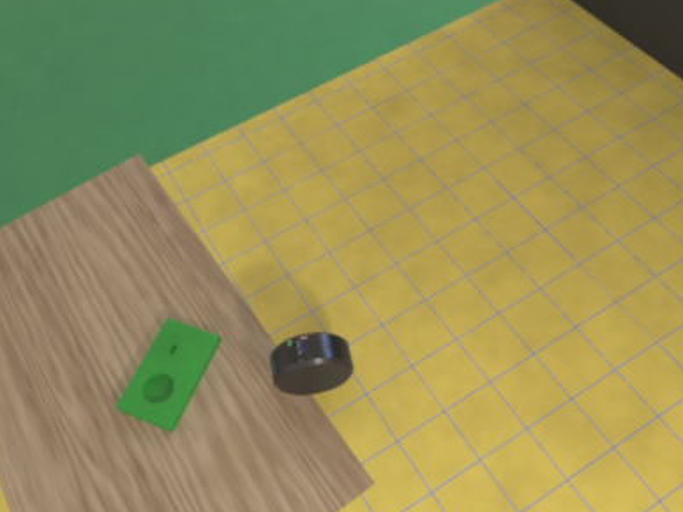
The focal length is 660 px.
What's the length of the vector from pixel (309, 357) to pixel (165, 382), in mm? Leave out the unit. 190
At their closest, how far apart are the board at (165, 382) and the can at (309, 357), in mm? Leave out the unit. 82
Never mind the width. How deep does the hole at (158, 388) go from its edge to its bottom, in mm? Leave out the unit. 9
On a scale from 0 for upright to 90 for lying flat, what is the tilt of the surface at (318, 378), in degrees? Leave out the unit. 0
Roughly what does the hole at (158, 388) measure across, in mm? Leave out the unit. 35
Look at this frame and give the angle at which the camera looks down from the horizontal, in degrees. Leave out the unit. 57
